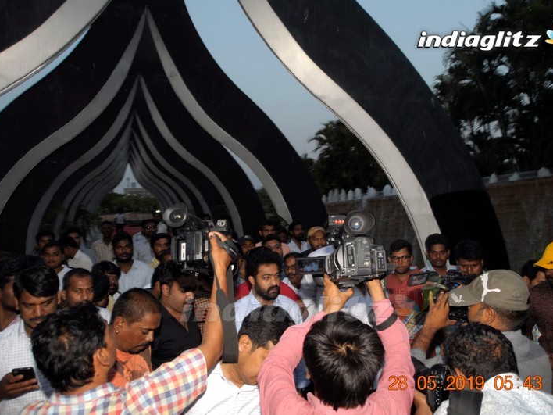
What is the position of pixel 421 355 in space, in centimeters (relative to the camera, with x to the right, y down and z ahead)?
(76, 77, 308)

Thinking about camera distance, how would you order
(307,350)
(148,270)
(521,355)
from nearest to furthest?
(307,350) → (521,355) → (148,270)

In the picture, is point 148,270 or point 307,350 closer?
point 307,350

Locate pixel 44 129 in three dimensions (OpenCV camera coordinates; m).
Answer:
(-4.60, -1.55, 11.88)

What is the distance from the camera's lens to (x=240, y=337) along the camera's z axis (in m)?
2.55

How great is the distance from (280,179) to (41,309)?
11422mm

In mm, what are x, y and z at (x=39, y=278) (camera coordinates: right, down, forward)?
(-1392, 418, 3524)

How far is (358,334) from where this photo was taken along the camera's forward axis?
2.12 metres

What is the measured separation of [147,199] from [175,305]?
211 ft

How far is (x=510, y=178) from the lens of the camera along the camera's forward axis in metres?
12.6

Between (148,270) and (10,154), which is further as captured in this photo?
(10,154)

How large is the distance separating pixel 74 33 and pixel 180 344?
441 cm

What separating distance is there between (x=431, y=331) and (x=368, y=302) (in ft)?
4.90

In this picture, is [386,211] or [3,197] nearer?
[3,197]

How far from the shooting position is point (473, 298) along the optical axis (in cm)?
309

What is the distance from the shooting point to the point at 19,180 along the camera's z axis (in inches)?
478

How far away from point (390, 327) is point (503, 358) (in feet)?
1.51

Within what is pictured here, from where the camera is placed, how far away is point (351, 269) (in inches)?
116

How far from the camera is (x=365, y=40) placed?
281 inches

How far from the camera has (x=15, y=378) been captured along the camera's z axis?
2750 millimetres

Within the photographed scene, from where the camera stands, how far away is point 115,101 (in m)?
15.3

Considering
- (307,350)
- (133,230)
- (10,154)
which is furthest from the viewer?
(133,230)

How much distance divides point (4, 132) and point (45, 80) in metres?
1.29
